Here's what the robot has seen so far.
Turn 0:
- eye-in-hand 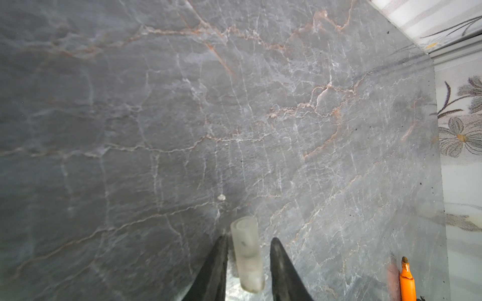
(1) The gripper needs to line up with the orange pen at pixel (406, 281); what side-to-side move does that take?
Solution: About 22 centimetres to the right.
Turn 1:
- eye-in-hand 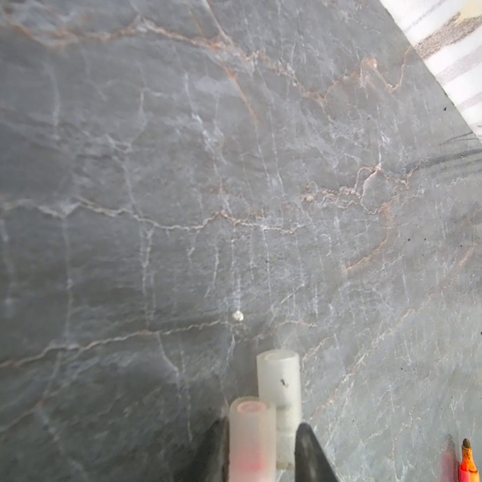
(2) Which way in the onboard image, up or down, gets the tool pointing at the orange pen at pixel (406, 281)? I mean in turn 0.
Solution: Move down in the image.
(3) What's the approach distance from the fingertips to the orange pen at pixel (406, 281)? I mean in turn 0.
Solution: 7 centimetres ahead.
